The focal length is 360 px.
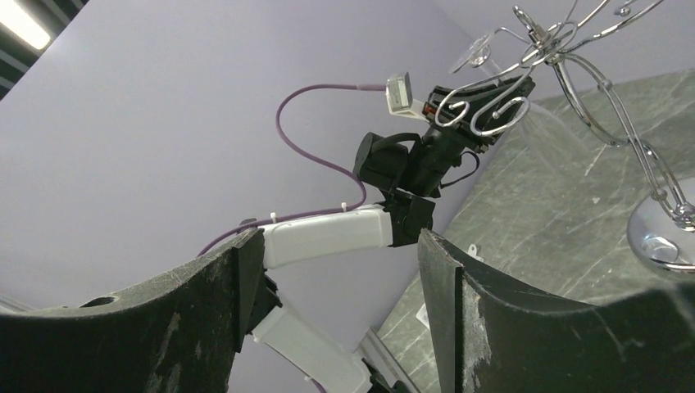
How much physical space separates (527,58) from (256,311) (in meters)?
0.417

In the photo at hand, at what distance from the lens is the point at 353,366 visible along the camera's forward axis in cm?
50.9

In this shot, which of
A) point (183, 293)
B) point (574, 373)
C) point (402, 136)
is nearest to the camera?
point (574, 373)

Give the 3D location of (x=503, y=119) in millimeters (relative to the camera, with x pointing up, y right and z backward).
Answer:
(93, 185, -438)

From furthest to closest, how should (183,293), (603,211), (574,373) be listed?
(603,211)
(183,293)
(574,373)

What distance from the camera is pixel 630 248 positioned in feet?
1.586

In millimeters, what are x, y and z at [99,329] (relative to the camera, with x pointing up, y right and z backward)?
(-21, -39, -54)

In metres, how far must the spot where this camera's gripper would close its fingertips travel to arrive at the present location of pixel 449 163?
0.366

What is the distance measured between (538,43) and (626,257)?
33.7cm

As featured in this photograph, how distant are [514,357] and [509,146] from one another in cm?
88.8

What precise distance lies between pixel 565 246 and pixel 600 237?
52 millimetres

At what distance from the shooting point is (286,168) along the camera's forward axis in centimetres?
76.8

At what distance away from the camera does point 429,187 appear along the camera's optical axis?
0.506m

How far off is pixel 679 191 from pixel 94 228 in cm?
92.8

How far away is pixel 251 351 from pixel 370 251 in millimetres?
344

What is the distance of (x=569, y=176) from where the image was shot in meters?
0.650

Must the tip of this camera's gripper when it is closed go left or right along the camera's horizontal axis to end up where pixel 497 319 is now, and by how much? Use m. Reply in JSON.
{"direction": "right", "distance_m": 0.033}

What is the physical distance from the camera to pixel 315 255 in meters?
0.468

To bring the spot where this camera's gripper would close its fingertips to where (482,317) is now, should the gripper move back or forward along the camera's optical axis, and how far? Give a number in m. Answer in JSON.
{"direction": "back", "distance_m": 0.074}

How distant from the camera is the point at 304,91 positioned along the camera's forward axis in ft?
2.513

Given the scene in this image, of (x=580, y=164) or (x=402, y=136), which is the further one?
(x=580, y=164)

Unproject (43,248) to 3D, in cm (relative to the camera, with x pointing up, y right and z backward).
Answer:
(-10.0, -57.6, -65.2)

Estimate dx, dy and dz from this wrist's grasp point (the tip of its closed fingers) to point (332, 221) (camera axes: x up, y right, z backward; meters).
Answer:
(-0.017, -0.023, -0.322)

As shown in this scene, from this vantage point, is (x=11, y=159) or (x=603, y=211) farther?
(x=11, y=159)

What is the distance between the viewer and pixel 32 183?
0.639 m

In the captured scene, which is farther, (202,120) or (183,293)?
(202,120)

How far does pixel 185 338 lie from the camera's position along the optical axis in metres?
0.081
